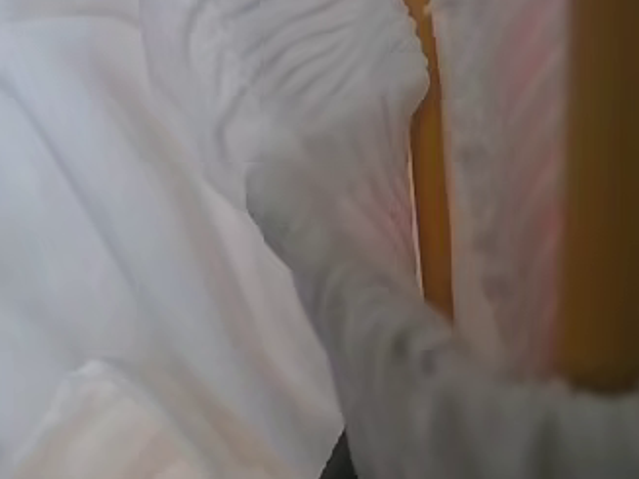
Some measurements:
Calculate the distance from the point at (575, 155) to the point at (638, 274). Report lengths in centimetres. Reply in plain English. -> The distance from the point at (575, 155) to the point at (638, 274) is 1.6 cm.
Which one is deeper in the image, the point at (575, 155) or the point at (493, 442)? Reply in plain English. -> Of the point at (493, 442) and the point at (575, 155), the camera is farther from the point at (575, 155).
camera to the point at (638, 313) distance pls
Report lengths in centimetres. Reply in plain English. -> The point at (638, 313) appears at a camera distance of 7.8 cm.
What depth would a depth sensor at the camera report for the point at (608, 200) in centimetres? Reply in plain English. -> The z-distance from the camera to the point at (608, 200) is 8.3 cm.
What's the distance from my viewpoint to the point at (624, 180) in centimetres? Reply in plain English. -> By my estimate, the point at (624, 180) is 8.4 cm from the camera.
